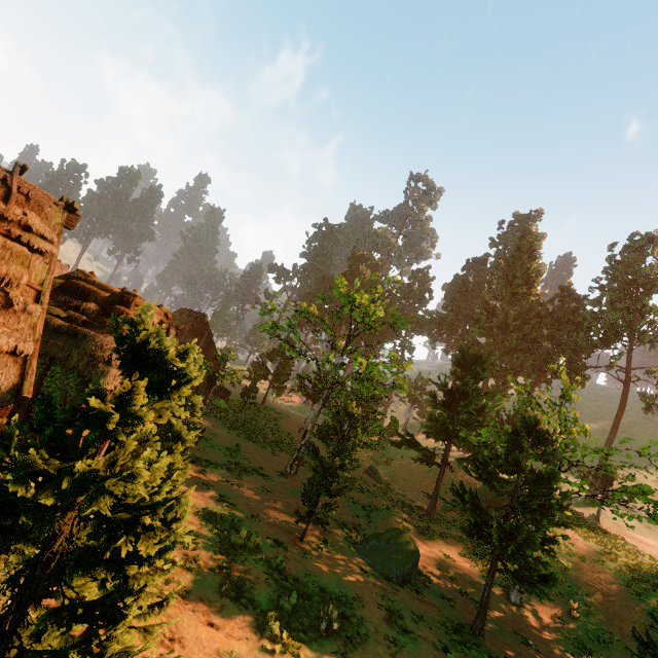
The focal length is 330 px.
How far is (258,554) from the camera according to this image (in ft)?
38.2

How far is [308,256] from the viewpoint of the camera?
67.1 metres

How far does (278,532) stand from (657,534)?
38835 millimetres

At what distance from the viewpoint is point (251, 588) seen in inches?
386

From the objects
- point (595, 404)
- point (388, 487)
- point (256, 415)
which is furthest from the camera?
point (595, 404)

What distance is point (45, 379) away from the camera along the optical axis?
12086 millimetres

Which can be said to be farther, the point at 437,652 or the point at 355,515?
the point at 355,515

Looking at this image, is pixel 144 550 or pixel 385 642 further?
pixel 385 642

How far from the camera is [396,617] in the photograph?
1122 cm

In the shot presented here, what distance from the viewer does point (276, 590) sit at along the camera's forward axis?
10.2 meters

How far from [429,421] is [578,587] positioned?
43.2 feet

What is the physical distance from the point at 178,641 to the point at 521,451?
13166mm

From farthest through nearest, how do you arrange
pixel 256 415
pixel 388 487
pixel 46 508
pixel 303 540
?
pixel 256 415
pixel 388 487
pixel 303 540
pixel 46 508

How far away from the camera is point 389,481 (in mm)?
32188

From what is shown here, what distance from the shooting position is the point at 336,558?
13.8 meters

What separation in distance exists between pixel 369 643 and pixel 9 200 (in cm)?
1583

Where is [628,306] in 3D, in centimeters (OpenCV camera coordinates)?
(2983, -220, 3275)

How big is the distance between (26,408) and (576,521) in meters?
35.5

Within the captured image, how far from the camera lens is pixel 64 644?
328cm

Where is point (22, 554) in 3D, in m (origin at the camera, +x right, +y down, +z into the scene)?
(-3.13, 2.30, 3.35)

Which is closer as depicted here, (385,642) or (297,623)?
(297,623)

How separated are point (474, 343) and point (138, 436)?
47.6 meters

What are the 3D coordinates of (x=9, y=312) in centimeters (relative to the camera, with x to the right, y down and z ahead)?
(-728, -39, 751)
